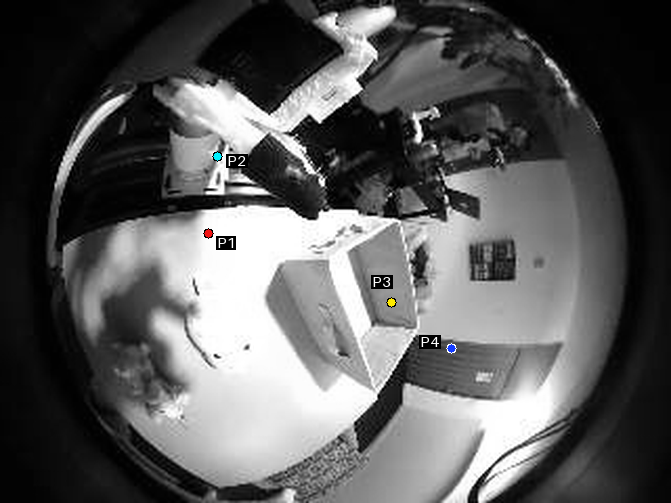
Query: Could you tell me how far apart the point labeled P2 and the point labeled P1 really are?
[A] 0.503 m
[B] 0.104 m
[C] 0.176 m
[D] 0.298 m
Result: [C]
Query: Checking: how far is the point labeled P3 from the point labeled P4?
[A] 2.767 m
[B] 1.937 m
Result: [A]
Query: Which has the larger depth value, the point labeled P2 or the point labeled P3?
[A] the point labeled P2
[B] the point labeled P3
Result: [B]
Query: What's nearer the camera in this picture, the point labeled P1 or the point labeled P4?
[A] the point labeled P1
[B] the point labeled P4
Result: [A]
